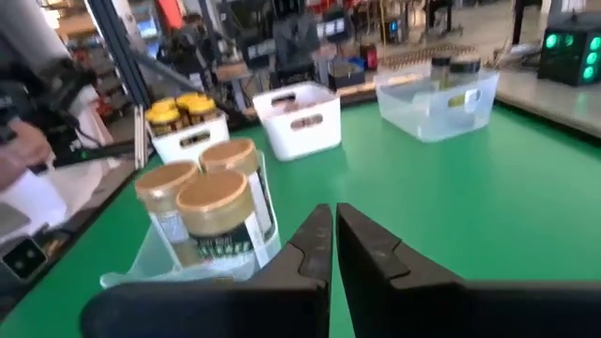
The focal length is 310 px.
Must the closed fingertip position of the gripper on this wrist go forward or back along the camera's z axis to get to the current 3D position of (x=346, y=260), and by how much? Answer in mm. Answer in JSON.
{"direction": "back", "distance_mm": 23}

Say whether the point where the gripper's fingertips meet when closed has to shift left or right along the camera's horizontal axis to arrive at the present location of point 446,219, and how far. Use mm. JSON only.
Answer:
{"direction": "right", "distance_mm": 149}

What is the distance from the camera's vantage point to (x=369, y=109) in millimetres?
725

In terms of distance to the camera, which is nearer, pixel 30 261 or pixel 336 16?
pixel 30 261

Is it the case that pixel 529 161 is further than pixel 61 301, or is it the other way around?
pixel 529 161

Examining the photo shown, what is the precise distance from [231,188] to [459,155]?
0.357 metres

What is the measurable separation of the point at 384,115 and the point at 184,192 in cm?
49.1

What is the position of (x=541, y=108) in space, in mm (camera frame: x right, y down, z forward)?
(403, -96, 504)

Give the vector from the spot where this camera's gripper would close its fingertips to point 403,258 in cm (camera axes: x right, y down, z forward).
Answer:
(1.2, 0.1, -4.4)

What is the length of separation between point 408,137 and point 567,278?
334 mm

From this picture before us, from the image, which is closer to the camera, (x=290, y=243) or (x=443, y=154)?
(x=290, y=243)

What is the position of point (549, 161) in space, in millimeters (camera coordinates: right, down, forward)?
(321, -6, 388)

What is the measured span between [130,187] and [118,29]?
0.313 meters

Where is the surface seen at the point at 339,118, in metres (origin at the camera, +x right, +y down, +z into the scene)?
(0.073, -0.086, 0.555)

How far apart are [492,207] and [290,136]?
1.085 feet

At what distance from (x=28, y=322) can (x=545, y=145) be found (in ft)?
2.212

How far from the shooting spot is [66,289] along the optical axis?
0.362 m

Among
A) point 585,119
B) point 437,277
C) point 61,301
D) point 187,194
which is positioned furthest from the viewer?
point 585,119

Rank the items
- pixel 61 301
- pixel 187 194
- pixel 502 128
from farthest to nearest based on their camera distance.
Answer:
pixel 502 128, pixel 61 301, pixel 187 194

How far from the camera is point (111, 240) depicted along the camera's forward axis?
0.443m

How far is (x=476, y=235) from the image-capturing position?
300mm

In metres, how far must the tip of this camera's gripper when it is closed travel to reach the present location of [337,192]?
0.321

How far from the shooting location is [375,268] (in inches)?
2.46

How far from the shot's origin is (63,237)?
1.528ft

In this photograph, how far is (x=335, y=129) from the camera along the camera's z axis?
0.560 meters

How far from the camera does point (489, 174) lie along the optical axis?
390 mm

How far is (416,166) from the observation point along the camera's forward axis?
446 millimetres
